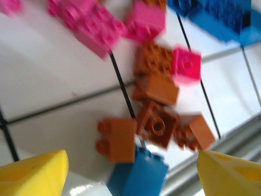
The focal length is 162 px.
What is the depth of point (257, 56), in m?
0.247
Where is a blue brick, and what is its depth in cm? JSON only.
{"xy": [138, 176], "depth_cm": 12.2}
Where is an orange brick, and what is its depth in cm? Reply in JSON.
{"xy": [118, 139], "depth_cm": 11.6}
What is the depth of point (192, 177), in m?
0.176
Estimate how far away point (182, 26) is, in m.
0.195
